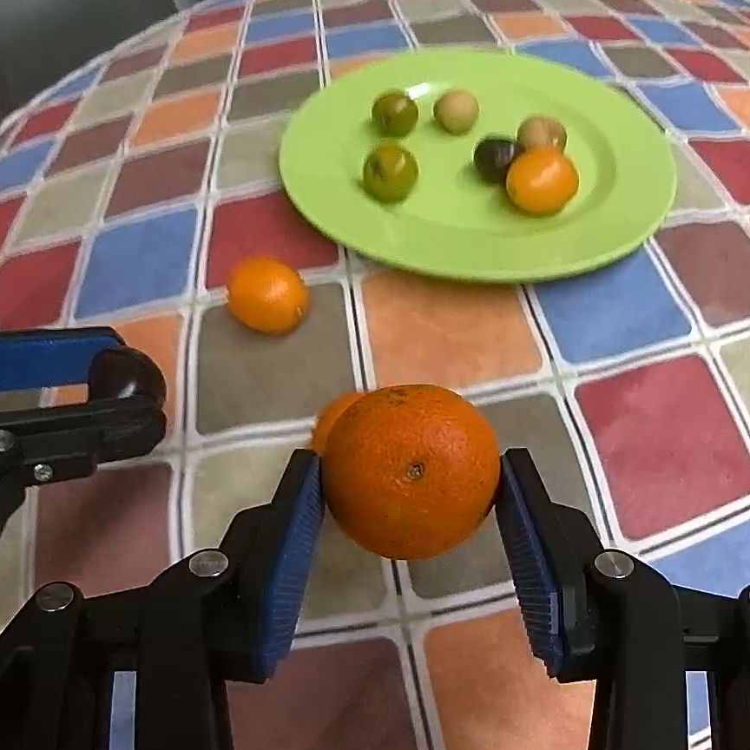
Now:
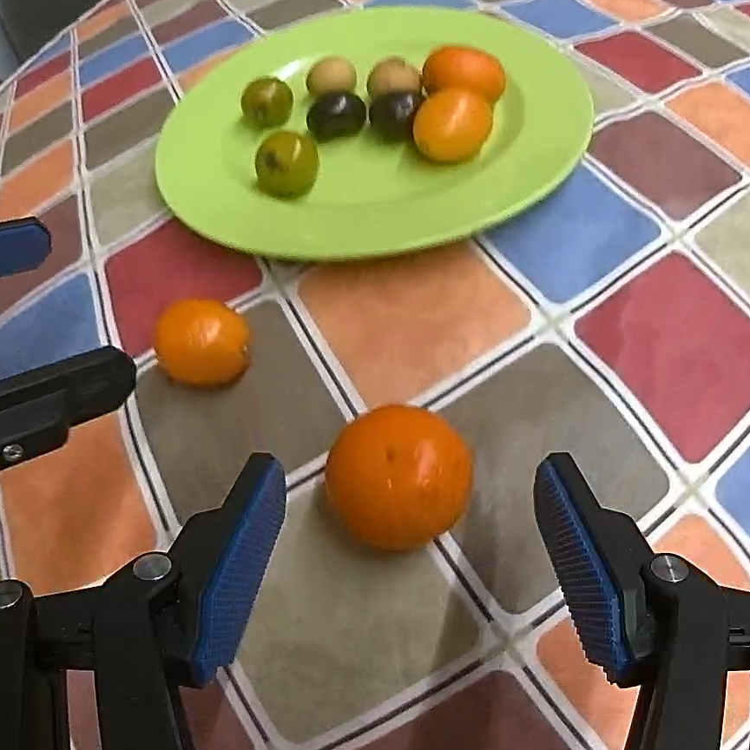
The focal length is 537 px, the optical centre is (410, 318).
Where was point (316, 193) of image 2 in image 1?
[407, 205]
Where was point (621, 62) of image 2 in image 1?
[725, 167]
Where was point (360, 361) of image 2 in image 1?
[386, 354]
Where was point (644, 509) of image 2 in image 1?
hidden
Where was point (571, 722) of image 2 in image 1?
[426, 709]
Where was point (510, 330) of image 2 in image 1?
[519, 371]
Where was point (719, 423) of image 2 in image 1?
[669, 515]
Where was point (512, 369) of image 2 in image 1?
[507, 404]
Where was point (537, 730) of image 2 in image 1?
[395, 702]
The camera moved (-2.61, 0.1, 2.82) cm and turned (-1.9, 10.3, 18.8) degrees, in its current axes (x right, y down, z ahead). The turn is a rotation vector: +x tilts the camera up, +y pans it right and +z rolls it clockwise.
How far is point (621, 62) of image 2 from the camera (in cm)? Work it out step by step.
In image 1: (725, 167)
Lens distortion: too large to triangulate
Estimated depth: about 29.2 cm
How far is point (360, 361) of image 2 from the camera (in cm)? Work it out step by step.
In image 1: (386, 354)
Lens distortion: small
Without the rotation = (386, 354) rotated by (1.9, -10.3, -18.8) degrees = (300, 359)
Disparity in x = 300 - 360 = -60 px
Pixels from centre = 300 - 410 = -110 px
Depth = (focal length * move right - pixels from centre * move ahead) / disparity = (537 * (-2.61) - (-110) * 2.82) / (-60) = (-1401.57 - (-310.2)) / (-60) = -1091.37 / (-60) = 18.2 cm
